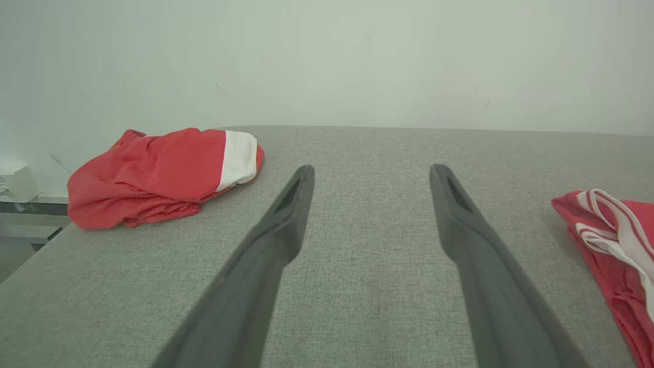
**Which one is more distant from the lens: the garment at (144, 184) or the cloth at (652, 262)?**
garment

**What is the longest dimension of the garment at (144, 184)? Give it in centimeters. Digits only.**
20.5

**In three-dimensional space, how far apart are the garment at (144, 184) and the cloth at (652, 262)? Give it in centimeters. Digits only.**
43.5

